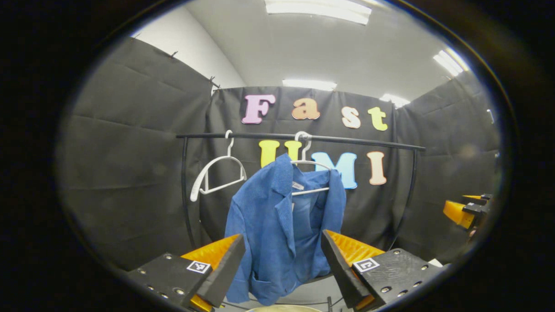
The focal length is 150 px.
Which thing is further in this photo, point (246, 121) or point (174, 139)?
point (246, 121)

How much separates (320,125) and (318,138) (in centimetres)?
79.2

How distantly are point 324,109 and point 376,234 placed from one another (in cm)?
134.5

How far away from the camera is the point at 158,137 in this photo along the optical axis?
70.7 centimetres

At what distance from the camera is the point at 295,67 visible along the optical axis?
7.965ft

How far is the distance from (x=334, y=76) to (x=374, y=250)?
3368 millimetres

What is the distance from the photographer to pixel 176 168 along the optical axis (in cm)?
82.8

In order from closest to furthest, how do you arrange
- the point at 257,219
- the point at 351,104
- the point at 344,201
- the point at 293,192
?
the point at 257,219
the point at 293,192
the point at 344,201
the point at 351,104

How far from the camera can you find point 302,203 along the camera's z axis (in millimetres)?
389

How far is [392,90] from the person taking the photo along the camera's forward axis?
231.5cm

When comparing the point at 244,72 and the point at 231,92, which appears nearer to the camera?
the point at 231,92

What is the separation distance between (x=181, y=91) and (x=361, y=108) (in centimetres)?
157.8

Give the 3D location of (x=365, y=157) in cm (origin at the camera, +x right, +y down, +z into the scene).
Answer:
(69.1, 0.6, 100.0)

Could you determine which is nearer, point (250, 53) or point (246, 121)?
point (246, 121)

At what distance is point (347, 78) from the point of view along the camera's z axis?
2460 millimetres

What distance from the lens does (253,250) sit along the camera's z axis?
30.4cm

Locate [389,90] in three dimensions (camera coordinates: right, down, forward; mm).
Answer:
(2647, -1812, 2371)

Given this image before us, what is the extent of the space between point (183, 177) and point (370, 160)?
1.220 m

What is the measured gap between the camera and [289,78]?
2.893m

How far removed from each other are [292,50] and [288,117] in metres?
1.863

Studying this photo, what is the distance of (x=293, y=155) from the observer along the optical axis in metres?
1.096

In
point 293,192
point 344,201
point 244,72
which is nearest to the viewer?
point 293,192

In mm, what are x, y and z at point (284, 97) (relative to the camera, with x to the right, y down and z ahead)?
(61, -605, 1226)
